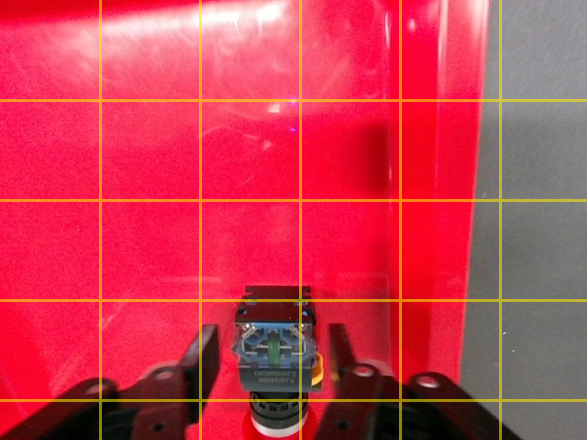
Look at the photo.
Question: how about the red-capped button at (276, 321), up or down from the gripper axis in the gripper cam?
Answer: Up

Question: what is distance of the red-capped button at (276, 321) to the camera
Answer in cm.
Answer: 15.0 centimeters

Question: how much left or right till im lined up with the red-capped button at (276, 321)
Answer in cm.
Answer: 0.2 centimeters to the right

